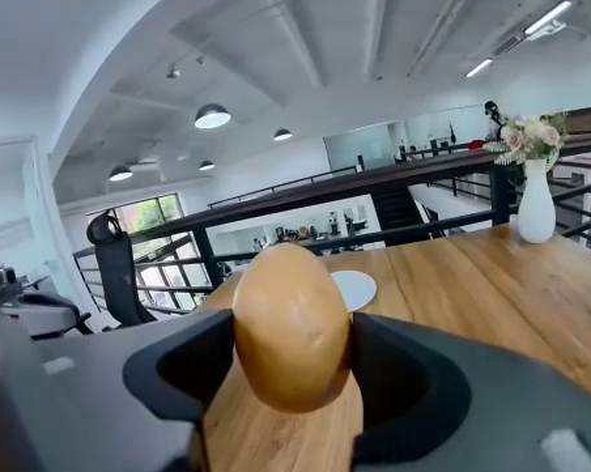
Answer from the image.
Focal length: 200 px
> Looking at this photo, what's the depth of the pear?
No pear in view
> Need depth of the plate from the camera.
Roughly 0.43 meters
